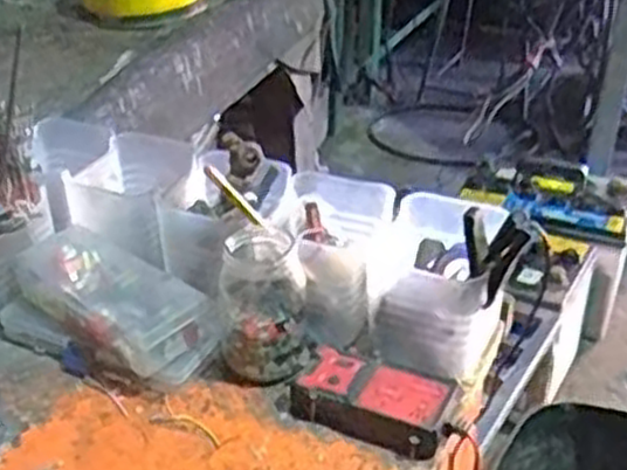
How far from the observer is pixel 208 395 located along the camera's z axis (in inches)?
26.13

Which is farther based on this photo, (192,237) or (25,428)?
(192,237)

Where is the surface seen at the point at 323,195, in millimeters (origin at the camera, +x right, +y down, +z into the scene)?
(7, -32, 751)

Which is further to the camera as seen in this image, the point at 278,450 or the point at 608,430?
the point at 608,430

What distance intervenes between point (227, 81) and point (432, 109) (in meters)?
1.146

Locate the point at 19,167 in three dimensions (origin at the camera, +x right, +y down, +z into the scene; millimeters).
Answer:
(-246, -56, 745)

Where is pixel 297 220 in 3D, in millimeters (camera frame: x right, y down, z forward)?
(-13, -12, 749)

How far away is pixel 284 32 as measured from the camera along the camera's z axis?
49.98 inches

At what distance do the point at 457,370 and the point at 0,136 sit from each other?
16.17 inches

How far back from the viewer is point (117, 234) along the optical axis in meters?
0.747

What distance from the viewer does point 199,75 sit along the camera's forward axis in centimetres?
109.4

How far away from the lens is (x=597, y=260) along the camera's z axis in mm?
1343

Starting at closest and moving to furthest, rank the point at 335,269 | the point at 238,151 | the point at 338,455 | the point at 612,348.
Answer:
the point at 338,455, the point at 335,269, the point at 238,151, the point at 612,348

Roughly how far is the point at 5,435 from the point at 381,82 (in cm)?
163.8

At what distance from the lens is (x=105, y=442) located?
0.625m

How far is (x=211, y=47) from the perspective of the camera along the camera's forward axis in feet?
3.662

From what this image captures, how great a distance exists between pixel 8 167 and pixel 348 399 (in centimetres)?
34.7

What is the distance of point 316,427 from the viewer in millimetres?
632

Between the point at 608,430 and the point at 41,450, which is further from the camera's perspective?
the point at 608,430

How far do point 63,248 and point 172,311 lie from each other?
128 millimetres

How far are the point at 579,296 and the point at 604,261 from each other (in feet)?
0.395

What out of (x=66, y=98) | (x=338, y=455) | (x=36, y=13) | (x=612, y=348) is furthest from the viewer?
(x=612, y=348)

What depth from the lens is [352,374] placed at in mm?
646
